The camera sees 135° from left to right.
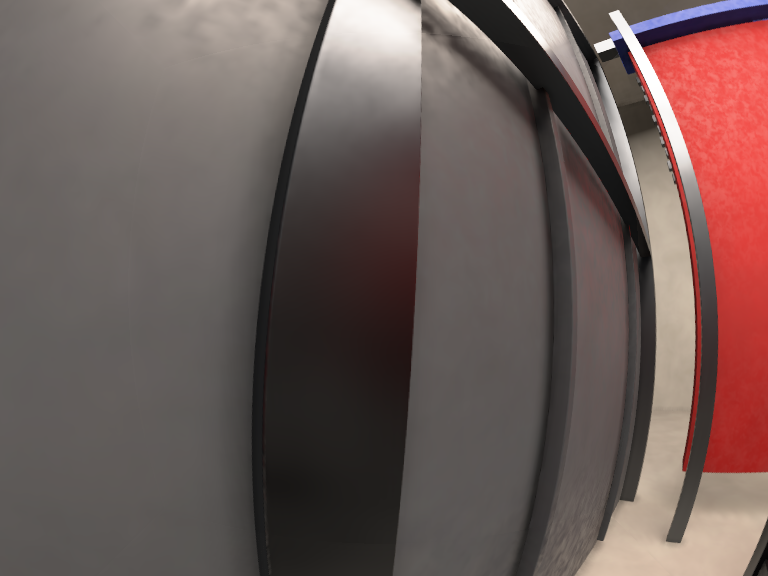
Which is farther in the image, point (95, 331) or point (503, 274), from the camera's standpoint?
point (503, 274)

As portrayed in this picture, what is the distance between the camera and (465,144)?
1.032ft

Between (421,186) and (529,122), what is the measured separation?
34.2cm

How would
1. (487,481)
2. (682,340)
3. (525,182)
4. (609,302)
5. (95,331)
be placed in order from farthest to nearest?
(682,340) → (609,302) → (525,182) → (487,481) → (95,331)

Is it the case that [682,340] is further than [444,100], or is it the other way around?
[682,340]

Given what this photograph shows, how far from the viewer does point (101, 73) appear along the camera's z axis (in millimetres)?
107

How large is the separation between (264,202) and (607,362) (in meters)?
0.831

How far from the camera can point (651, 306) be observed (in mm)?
1208

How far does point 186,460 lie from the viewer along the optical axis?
13.3 centimetres

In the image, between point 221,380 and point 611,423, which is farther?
point 611,423

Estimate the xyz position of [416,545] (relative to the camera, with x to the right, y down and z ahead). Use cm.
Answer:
(2.9, 23.0, 22.7)

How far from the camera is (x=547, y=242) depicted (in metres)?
0.430

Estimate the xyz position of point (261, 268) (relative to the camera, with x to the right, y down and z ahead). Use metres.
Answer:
(-0.068, -0.011, 0.173)

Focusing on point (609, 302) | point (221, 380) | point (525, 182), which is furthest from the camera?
point (609, 302)

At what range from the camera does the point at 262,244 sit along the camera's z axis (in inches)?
6.85

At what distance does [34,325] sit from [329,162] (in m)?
0.187

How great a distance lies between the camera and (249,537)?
0.145 meters

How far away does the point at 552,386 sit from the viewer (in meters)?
0.392

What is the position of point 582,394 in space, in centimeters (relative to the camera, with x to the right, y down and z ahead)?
(37.6, 20.1, 51.5)

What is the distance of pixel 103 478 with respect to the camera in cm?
10.1

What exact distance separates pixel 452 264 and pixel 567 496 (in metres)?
0.571

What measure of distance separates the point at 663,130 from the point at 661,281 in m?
2.849

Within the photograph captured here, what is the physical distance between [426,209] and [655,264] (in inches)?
173.78
